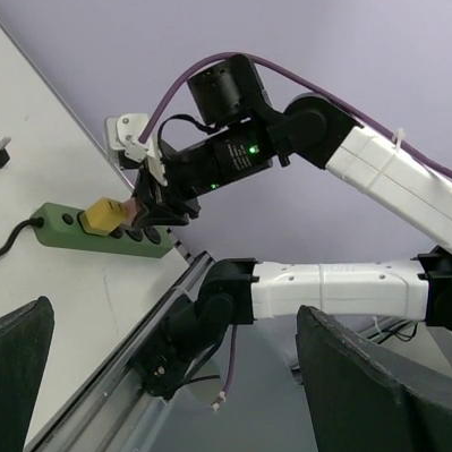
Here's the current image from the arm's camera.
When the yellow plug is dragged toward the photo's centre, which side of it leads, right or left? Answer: right
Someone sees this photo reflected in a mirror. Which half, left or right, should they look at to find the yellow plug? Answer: right
